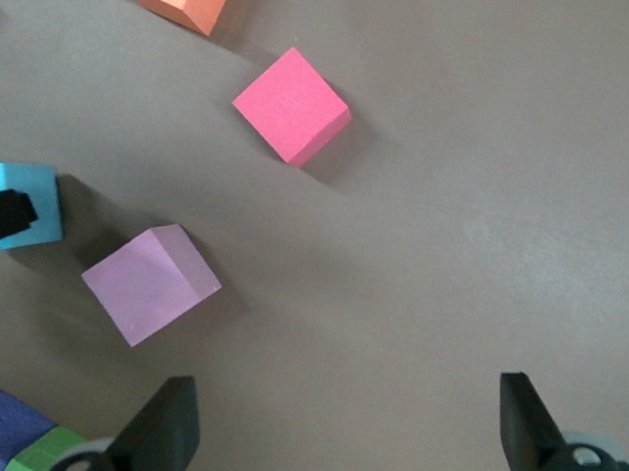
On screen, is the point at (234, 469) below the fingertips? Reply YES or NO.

YES.

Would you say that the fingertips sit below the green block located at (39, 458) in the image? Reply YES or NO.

NO.

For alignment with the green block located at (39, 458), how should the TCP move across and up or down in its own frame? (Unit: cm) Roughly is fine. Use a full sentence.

It's 24 centimeters left and 16 centimeters down in the gripper's frame.

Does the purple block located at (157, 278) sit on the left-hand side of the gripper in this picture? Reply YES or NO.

YES

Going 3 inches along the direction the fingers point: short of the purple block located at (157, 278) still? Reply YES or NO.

YES

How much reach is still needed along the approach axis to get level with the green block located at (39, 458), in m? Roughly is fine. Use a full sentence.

Along the gripper's pointing direction, the green block located at (39, 458) lies ahead of the fingertips by 0.19 meters.

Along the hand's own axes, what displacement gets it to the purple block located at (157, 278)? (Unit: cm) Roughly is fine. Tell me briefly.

You'd move 15 centimeters left, 2 centimeters down and 20 centimeters forward.

